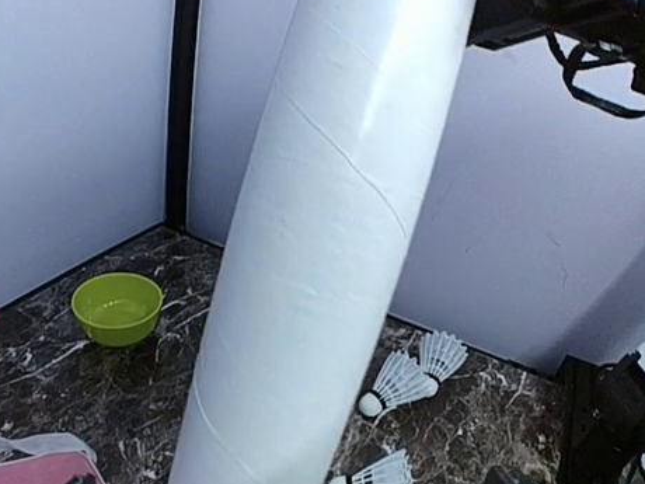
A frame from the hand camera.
<question>Estimate depth: the point at column 497, row 477. In mm, please.</question>
<answer>90 millimeters</answer>
<question>Estimate depth: the point at column 470, row 163. In mm, please.</question>
<answer>638 millimeters</answer>
<question>Estimate depth: the point at column 504, row 18. In mm, please.</question>
<answer>190 millimeters</answer>
